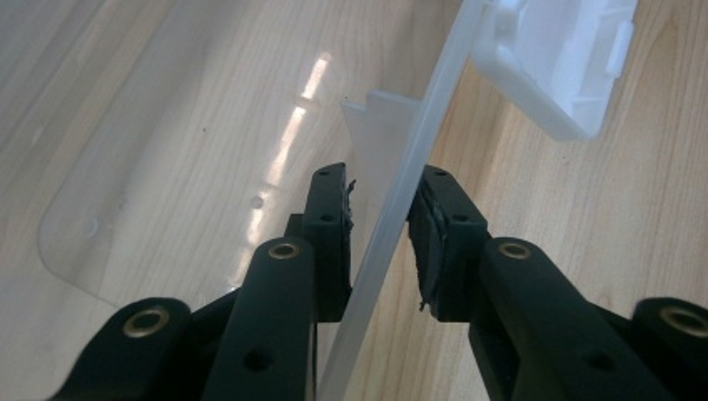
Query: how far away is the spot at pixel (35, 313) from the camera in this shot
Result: 0.179 metres
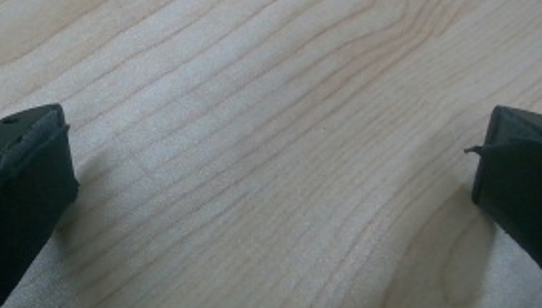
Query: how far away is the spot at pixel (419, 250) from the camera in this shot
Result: 0.095 metres
